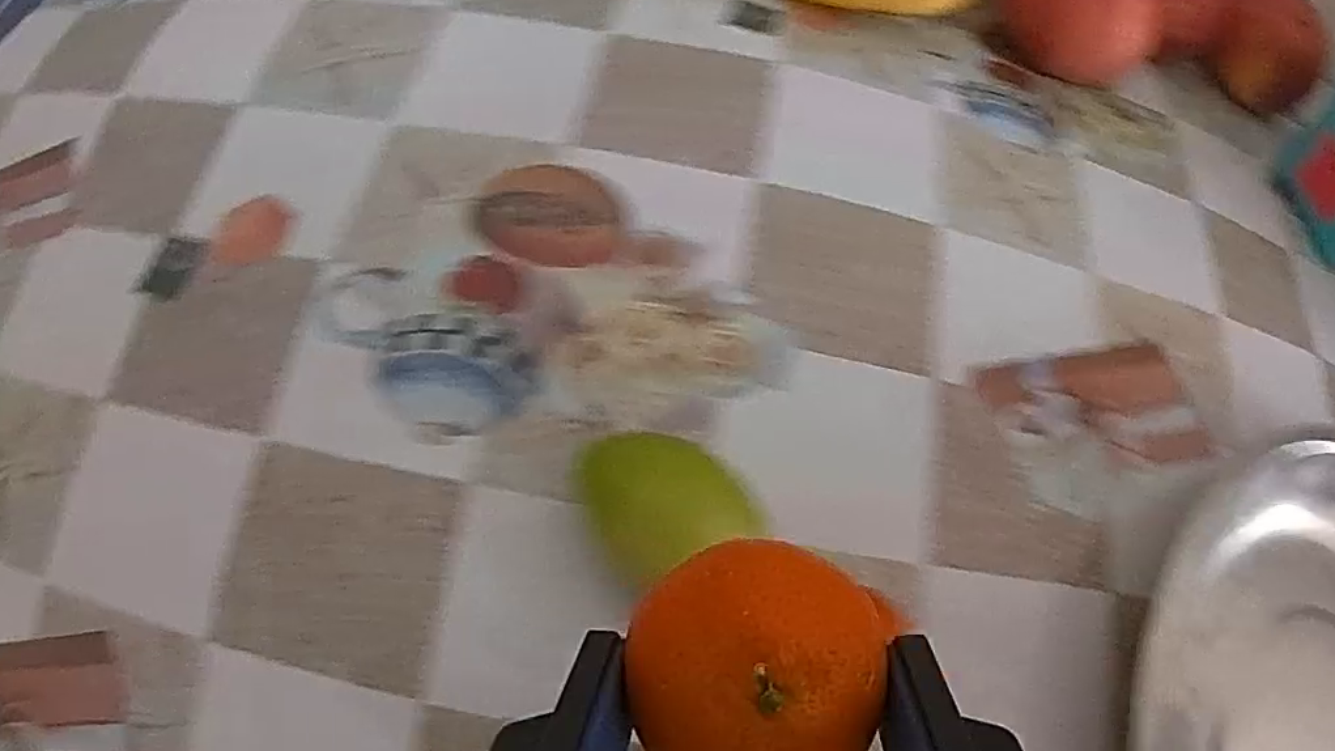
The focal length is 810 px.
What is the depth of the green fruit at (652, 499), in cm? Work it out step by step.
True span: about 3.5 cm
Opposite edges: (593, 526), (724, 467)
Apparent span = sqrt((724 - 593)^2 + (526 - 467)^2) = 144 px
Distance = focal length * true span / apparent span = 810 * 3.5 / 144 = 19.7 cm
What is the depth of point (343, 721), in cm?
18.2
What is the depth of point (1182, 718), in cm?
22.5
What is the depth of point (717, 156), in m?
0.267
